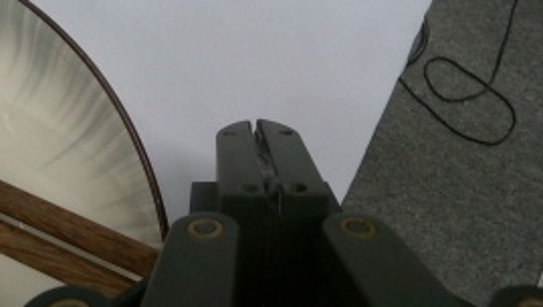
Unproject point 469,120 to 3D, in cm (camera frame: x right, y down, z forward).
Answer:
(38.8, -6.7, 92.0)

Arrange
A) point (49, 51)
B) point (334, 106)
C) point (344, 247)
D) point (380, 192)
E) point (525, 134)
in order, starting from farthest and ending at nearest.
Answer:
point (525, 134) → point (380, 192) → point (334, 106) → point (49, 51) → point (344, 247)

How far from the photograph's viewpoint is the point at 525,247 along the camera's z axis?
36.05 inches

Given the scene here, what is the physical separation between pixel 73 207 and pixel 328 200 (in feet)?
0.194

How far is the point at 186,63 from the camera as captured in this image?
0.140 metres

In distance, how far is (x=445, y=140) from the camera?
0.902m

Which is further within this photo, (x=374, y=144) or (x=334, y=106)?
(x=374, y=144)

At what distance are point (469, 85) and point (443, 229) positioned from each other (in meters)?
0.293

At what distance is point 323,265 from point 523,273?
97.8 centimetres

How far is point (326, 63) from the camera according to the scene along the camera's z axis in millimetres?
152

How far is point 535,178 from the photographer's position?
0.940m

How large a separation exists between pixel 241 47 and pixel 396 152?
2.525 ft

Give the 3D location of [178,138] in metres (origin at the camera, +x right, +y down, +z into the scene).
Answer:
(-0.030, -0.005, 0.137)

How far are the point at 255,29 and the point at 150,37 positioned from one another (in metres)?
0.035

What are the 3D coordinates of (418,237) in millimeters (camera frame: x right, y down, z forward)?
(271, 155, 865)

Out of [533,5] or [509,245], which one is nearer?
[509,245]

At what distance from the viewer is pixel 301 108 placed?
149mm

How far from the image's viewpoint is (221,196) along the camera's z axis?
0.263ft

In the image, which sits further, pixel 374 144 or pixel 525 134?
pixel 525 134

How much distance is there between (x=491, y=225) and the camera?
0.904m

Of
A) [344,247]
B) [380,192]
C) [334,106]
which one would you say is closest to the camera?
[344,247]

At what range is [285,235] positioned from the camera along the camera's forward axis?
81mm

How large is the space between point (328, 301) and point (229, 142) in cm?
4.1
